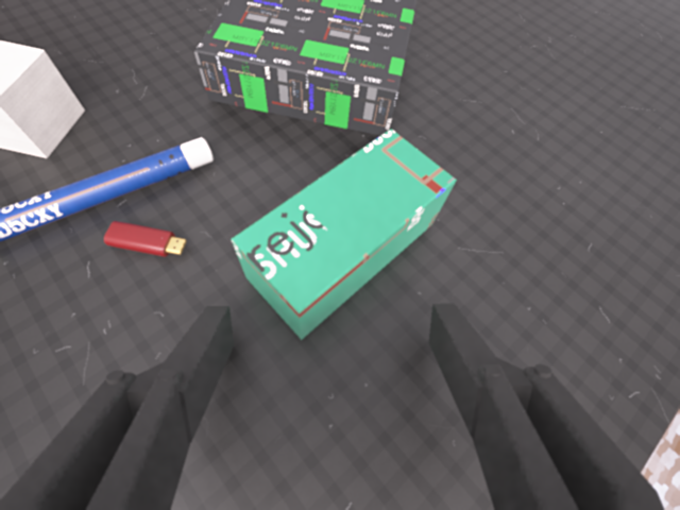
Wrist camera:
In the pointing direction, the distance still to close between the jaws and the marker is 5 centimeters.
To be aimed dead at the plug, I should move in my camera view up.
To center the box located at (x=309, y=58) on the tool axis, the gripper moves 1 centimeter left and 11 centimeters up.
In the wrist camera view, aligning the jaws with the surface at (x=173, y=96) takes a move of 10 centimeters left and 10 centimeters up.
